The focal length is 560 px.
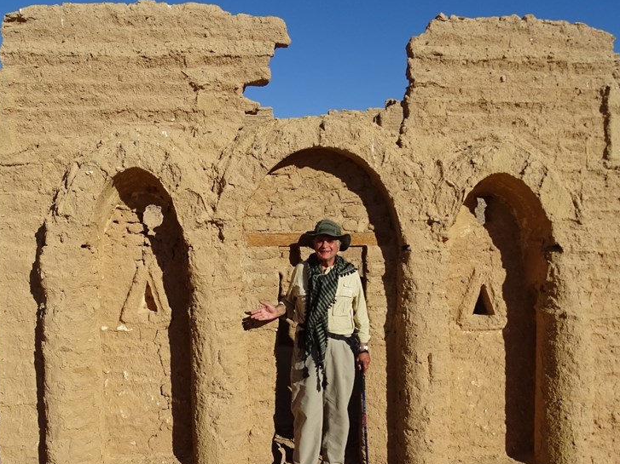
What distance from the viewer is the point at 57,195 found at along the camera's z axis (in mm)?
4321

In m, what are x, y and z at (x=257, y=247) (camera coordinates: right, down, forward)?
(-0.44, 0.13, 4.66)

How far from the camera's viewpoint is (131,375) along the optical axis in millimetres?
4572

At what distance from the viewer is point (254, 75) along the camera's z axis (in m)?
4.61

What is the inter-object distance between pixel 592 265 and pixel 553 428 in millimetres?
1376

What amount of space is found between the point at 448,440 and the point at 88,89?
13.4ft

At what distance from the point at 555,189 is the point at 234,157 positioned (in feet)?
8.54

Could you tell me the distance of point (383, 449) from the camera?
4677 millimetres

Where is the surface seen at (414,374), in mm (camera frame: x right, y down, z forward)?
(828, 1134, 4493)

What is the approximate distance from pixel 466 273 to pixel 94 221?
3130 millimetres

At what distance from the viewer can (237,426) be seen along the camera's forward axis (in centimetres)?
434

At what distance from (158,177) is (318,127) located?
1.34 m

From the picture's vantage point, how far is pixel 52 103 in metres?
4.46

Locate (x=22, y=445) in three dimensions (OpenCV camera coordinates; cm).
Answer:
(-235, 175, 434)

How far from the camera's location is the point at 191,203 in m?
4.36

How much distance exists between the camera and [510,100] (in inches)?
191

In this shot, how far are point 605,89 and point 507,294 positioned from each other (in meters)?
1.87

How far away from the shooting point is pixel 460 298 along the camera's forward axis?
16.1ft
